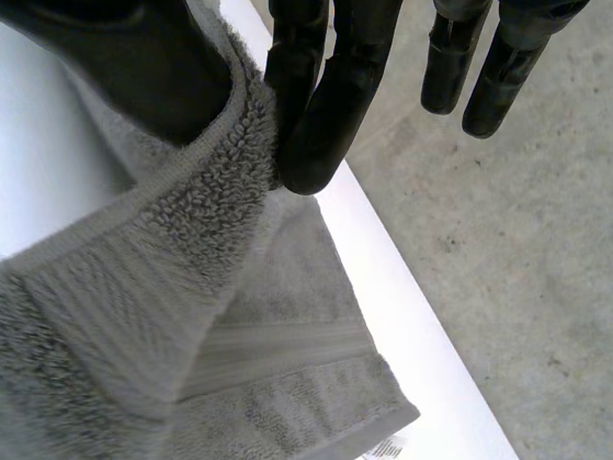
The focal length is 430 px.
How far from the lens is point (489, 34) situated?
609 millimetres

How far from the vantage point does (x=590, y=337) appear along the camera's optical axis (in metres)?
0.534

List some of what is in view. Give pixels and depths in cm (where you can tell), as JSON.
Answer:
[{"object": "grey floor", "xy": [554, 248], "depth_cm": 55.8}, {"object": "small white label", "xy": [385, 455]}]

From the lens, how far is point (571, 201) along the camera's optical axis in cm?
54.9

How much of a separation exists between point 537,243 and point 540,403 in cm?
21.2

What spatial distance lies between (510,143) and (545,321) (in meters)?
0.243

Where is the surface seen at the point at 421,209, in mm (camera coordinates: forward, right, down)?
(656, 175, -32)

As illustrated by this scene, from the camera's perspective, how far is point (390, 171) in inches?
26.92

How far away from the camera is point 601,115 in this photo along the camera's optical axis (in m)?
0.533

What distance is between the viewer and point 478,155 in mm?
612

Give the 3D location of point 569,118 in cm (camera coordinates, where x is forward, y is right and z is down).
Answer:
(55.2, 34.0, -14.5)

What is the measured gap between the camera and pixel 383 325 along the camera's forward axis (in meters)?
0.491

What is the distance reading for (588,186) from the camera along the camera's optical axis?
53.9 cm

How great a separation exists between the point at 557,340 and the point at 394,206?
29.0 cm

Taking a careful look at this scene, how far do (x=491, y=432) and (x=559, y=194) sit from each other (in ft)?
1.055
